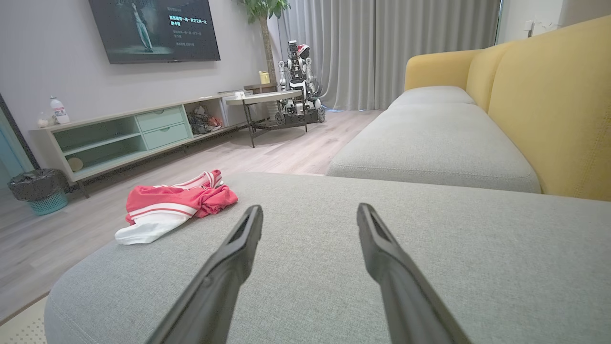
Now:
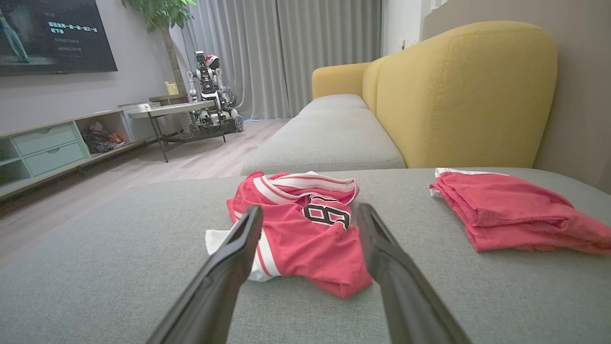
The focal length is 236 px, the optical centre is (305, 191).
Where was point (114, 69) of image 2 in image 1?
[218, 58]
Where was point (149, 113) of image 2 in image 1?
[243, 101]
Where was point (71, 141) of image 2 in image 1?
[179, 122]
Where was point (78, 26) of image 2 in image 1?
[192, 19]
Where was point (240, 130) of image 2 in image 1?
[322, 120]
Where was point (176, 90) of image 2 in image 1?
[268, 79]
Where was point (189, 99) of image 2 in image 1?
[278, 88]
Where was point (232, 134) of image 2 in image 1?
[314, 124]
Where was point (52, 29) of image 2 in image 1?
[172, 22]
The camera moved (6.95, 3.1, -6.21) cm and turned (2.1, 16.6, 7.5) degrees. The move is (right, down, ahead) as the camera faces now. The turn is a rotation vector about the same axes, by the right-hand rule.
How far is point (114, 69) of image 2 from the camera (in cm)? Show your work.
Match in image 1: (218, 58)
Lens distortion: too large to triangulate
Depth by eye ≈ 249.4 cm
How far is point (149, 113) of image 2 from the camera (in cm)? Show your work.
Match in image 1: (243, 101)
Lens distortion: small
Without the rotation = (243, 101) rotated by (-2.1, -16.6, -7.5) degrees = (150, 114)
Parallax in x = 150 − 149 = 1 px, too small to triangulate
Depth by eye ≈ 204.8 cm
